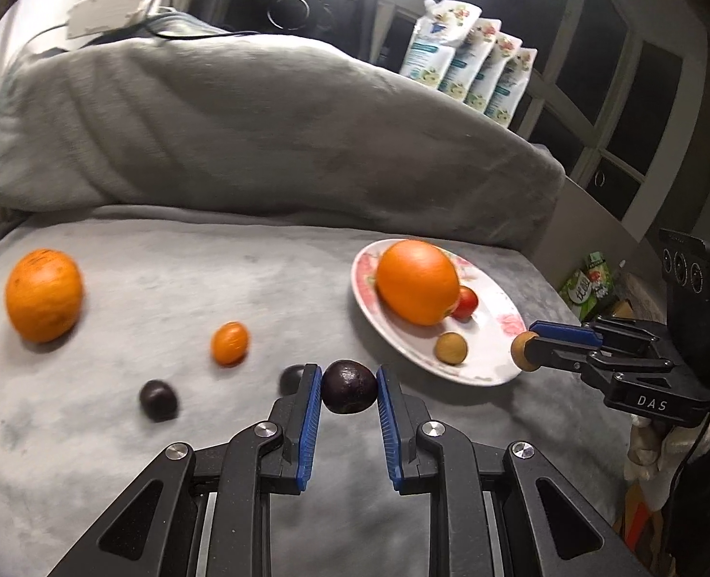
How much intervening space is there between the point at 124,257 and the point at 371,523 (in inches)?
10.97

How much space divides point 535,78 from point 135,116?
1.570 m

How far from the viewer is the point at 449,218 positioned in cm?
40.1

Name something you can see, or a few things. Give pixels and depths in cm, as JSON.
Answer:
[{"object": "grey blanket", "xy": [162, 289], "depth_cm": 19.9}, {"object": "rolled grey cushion", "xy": [259, 130], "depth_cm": 23.8}, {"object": "dark purple fruit", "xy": [349, 386], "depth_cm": 10.8}, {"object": "kumquat", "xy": [230, 344], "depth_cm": 17.1}]

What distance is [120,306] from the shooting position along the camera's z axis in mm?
173

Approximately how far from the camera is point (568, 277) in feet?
2.285

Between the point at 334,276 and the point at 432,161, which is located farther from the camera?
the point at 432,161

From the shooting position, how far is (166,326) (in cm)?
17.8

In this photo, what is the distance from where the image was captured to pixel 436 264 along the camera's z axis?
0.227m

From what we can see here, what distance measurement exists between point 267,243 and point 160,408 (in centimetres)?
19.3

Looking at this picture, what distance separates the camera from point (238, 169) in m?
0.258

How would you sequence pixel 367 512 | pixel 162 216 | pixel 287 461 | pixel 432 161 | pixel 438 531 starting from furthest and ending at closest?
pixel 432 161, pixel 162 216, pixel 367 512, pixel 287 461, pixel 438 531

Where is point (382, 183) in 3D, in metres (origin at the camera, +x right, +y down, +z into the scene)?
(0.031, -0.119, 0.323)

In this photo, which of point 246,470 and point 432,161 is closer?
point 246,470

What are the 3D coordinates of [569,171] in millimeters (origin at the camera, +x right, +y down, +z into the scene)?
(1420, -784, 1471)

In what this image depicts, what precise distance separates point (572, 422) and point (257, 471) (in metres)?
0.297

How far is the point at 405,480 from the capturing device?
6.4 cm

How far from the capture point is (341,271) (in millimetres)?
287
